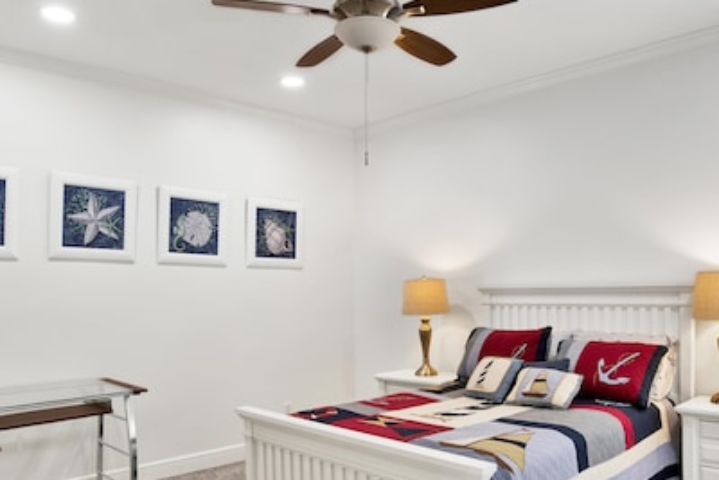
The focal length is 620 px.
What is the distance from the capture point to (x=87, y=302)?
12.9 feet

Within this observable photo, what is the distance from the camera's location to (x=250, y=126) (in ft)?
16.0

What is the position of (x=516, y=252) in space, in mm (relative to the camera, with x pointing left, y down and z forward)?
(-1124, 94, 4343)

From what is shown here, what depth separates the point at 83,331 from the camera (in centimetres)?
391

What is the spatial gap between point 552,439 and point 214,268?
2.85m

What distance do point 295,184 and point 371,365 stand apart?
1.66 metres

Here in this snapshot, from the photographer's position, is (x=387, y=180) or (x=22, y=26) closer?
(x=22, y=26)

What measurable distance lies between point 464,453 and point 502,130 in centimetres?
283

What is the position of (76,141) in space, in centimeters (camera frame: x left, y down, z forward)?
(176, -61, 401)

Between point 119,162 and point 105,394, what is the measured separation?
1.57m

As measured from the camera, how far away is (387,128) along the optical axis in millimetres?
5341

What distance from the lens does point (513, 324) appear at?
168 inches

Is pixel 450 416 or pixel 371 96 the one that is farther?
pixel 371 96

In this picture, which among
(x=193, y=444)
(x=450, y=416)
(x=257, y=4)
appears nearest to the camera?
(x=257, y=4)

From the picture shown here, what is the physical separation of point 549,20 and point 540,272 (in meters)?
1.64

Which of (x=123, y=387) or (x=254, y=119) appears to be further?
(x=254, y=119)

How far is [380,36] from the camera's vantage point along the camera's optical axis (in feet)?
8.40

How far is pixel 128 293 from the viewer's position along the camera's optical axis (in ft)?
13.5

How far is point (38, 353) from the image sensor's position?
373 cm

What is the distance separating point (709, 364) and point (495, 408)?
1.29 meters

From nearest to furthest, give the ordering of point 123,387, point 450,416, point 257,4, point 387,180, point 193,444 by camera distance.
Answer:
point 257,4
point 450,416
point 123,387
point 193,444
point 387,180

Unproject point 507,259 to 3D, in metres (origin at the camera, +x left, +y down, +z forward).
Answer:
(-1.07, 0.15, 4.39)

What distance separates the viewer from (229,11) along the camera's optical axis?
3.30 m
